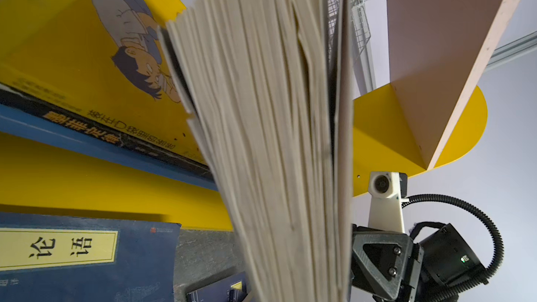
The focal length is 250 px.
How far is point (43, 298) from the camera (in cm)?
20.7
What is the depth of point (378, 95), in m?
0.552
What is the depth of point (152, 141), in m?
0.176
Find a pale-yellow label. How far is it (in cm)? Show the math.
Location: (22, 249)
Edges: (48, 229), (51, 266)
Apparent size = sqrt((51 - 48)^2 + (266 - 229)^2) = 37 px
Actual size: about 3.1 cm
Distance from the camera = focal length * actual size / apparent size = 250 * 3.1 / 37 = 20.9 cm
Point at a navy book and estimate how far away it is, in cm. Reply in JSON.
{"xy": [59, 298], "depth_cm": 21.6}
